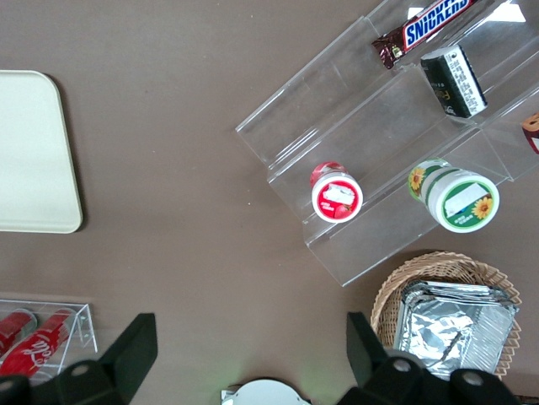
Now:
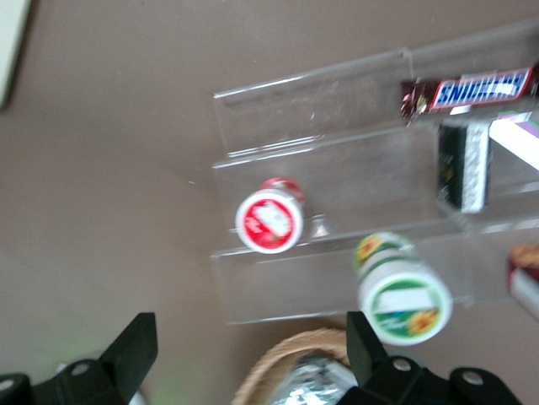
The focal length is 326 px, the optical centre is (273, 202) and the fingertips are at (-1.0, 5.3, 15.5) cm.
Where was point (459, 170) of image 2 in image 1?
[453, 87]
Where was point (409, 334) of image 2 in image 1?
[480, 218]
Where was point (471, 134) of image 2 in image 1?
[449, 58]
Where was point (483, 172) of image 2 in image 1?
[472, 80]
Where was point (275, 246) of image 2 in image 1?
[351, 212]
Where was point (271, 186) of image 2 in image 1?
[323, 173]
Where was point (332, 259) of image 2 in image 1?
[391, 201]
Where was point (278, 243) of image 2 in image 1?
[351, 209]
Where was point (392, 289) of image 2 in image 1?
[451, 195]
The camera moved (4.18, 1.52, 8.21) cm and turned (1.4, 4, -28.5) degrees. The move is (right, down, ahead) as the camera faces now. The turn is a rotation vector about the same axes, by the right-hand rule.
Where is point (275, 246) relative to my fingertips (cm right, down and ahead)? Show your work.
Match in image 1: (351, 212)
Lens distortion: small
Without the rotation = (351, 212) rotated by (-1.4, -4, 28.5) degrees = (312, 250)
Shift in x = 312 − 275 = 37 px
Pixels from centre = 312 − 273 = 39 px
Depth = (focal length × move right − pixels from centre × move ahead) ÷ shift = (326 × 4.18 − 39 × 8.21) ÷ 37 = (1362.68 − 320.19) ÷ 37 = 1042.49 ÷ 37 = 28.2 cm
Right of the camera = (x − centre x) × depth ÷ focal length = (275 − 273) × 28.2 ÷ 326 = 0.2 cm
Down from the camera = (y − centre y) × depth ÷ focal length = (246 − 202) × 28.2 ÷ 326 = 3.8 cm
From the fingertips = (right, down, depth) − fingertips = (0.2, 3.8, 28.2) − (-1.0, 5.3, 15.5) = (1.2, -1.5, 12.7) cm
If I closed now, would that point be between the fingertips? no
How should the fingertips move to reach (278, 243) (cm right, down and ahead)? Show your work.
Match in image 1: (351, 209)
Lens distortion: small
Without the rotation = (351, 209) rotated by (-1.4, -4, 28.5) degrees = (314, 247)
Shift in x = 314 − 278 = 36 px
Pixels from centre = 314 − 273 = 41 px
Depth = (focal length × move right − pixels from centre × move ahead) ÷ shift = (326 × 4.18 − 41 × 8.21) ÷ 36 = (1362.68 − 336.61) ÷ 36 = 1026.07 ÷ 36 = 28.5 cm
Right of the camera = (x − centre x) × depth ÷ focal length = (278 − 273) × 28.5 ÷ 326 = 0.4 cm
Down from the camera = (y − centre y) × depth ÷ focal length = (243 − 202) × 28.5 ÷ 326 = 3.6 cm
From the fingertips = (right, down, depth) − fingertips = (0.4, 3.6, 28.5) − (-1.0, 5.3, 15.5) = (1.4, -1.7, 13.0) cm
If I closed now, would that point be between the fingertips? no
